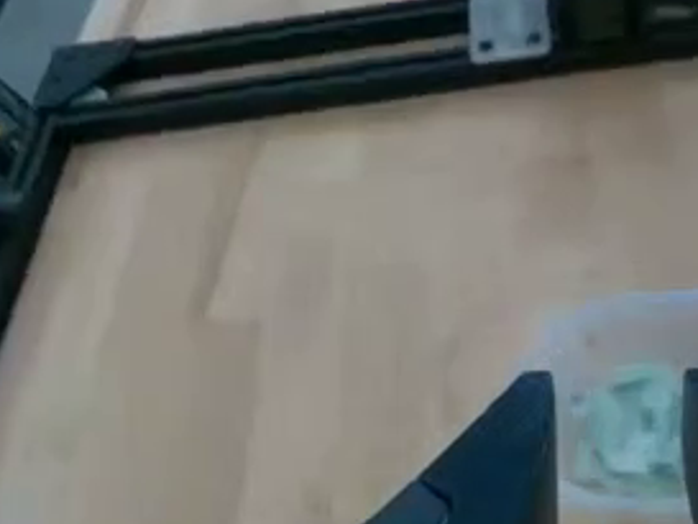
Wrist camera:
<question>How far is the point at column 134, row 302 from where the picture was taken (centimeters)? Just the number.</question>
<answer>49.7</answer>
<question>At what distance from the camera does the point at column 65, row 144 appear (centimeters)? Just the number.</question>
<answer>58.6</answer>
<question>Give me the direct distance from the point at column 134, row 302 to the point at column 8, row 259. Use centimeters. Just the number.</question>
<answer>8.7</answer>
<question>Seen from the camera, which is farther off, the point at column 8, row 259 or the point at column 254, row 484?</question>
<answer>point at column 8, row 259</answer>
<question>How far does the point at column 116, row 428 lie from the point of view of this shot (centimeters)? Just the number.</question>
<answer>45.4</answer>
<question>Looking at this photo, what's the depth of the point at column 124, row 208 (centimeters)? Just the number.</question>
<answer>54.2</answer>
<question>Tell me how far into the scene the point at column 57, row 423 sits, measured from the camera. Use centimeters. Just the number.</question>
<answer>46.9</answer>
